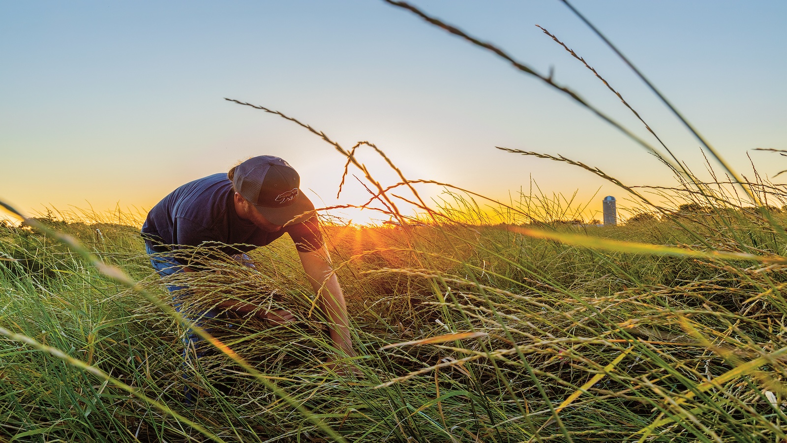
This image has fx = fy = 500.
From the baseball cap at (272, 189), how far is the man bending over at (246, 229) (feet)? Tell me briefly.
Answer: About 0.8 feet apart.
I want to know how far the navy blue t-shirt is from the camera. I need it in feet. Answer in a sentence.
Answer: Its depth is about 4.8 feet.
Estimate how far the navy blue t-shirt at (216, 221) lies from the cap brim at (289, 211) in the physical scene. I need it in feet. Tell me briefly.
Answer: roughly 0.7 feet
